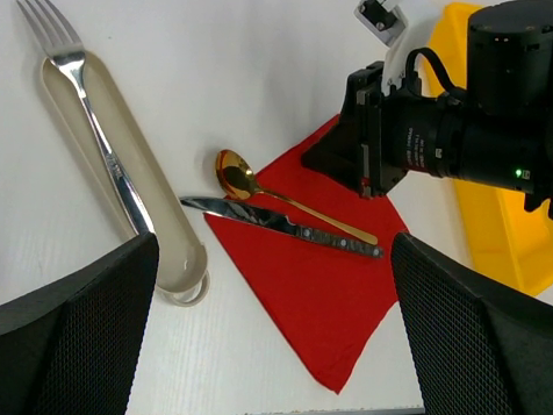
<question>If a laser pointer held at the gold spoon located at 237,178 put its dot on the fork located at 62,44, in which direction across the image was it shining, left or right?
(A) right
(B) left</question>
<answer>B</answer>
<question>One person says the gold spoon located at 237,178 is left of the fork located at 62,44 in the camera view; another says right. Which word did the mistaken person use: right or left?
(A) right
(B) left</question>
<answer>B</answer>
<question>Viewing this photo on a small screen that starts at the top and scrolls down, which of the fork located at 62,44 or the gold spoon located at 237,178 comes into view first?
(A) the fork
(B) the gold spoon</question>
<answer>A</answer>
